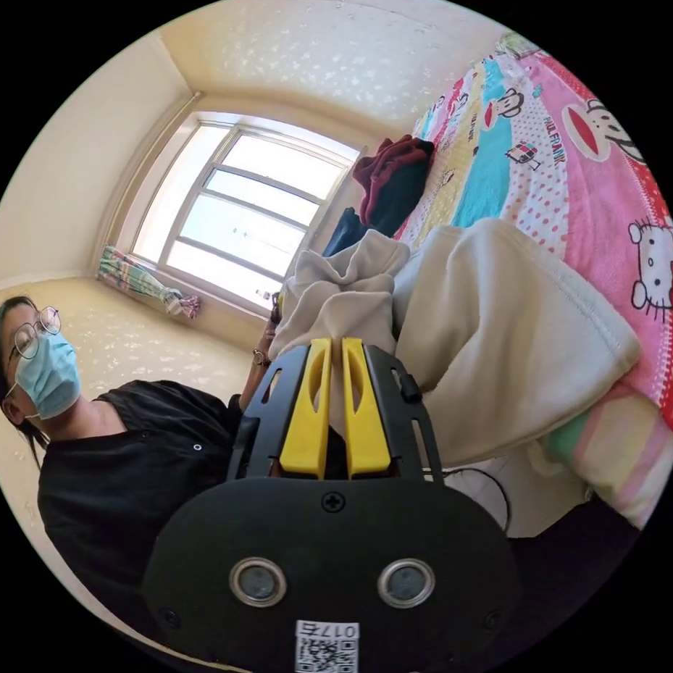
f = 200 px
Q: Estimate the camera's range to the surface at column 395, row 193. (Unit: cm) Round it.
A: Around 49 cm.
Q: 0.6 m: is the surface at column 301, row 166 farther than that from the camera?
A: Yes.
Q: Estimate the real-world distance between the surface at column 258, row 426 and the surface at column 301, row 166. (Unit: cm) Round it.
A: Around 211 cm.
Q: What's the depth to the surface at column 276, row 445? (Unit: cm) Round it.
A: Around 6 cm.
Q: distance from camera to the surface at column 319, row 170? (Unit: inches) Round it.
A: Around 58 in.
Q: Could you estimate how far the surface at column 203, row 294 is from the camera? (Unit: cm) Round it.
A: Around 145 cm.
